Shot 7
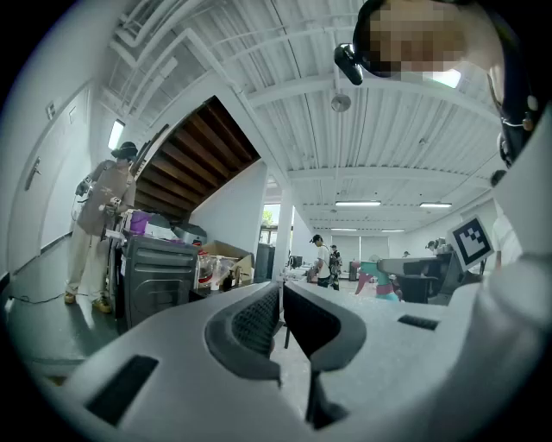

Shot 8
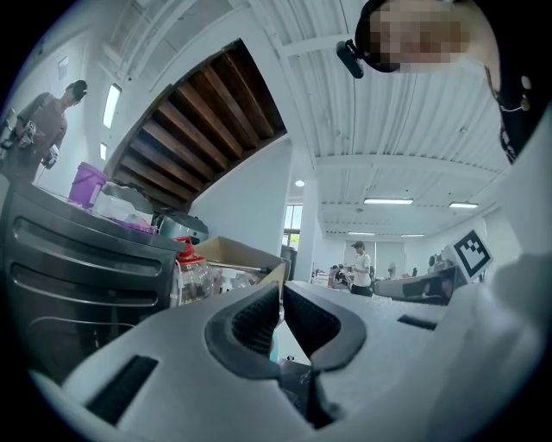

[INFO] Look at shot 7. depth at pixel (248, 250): 183 centimetres.
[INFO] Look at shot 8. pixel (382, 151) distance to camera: 157 centimetres.
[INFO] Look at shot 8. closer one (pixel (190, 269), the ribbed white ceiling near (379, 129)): Pixel (190, 269).
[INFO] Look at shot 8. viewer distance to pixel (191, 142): 122 centimetres.
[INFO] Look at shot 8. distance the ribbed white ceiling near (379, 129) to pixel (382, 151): 43 centimetres.
